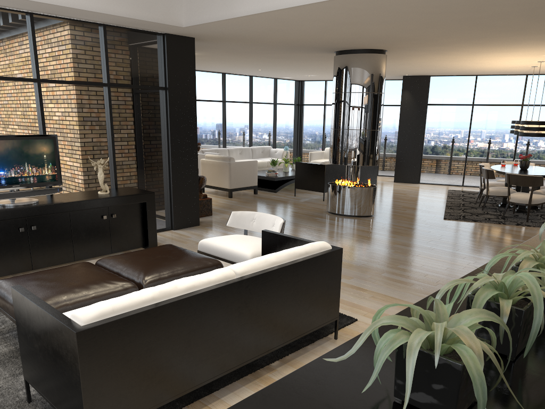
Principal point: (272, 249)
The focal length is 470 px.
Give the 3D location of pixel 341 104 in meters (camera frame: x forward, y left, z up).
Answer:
(7.88, -1.16, 2.43)

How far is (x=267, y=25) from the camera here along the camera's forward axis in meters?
5.70

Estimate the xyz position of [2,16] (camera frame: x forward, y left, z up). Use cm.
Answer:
(502, 289, 249)

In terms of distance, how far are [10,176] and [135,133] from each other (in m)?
1.90

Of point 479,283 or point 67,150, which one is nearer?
point 479,283

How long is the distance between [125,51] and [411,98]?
325 inches

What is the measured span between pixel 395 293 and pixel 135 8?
170 inches

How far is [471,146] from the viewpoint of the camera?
1196 cm

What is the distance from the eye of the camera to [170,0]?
5689 millimetres

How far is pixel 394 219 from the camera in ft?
26.7

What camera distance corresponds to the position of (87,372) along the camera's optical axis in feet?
7.10

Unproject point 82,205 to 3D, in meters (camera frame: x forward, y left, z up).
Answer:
(5.27, 2.13, 0.49)

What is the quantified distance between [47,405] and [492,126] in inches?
468

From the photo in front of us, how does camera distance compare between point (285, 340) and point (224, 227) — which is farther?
point (224, 227)

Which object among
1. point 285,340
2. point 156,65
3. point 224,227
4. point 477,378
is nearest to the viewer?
point 477,378

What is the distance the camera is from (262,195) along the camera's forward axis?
34.0 ft

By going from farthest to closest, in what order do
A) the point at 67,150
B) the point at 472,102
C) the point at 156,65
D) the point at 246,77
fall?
the point at 246,77 > the point at 472,102 > the point at 156,65 > the point at 67,150

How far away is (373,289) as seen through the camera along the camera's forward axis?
4796 millimetres

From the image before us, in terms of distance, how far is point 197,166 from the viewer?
7.16 meters

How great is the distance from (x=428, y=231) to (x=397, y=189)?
442 centimetres

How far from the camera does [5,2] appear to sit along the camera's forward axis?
4.74 metres

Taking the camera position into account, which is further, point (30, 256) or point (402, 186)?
point (402, 186)

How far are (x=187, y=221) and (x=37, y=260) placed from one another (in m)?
2.52
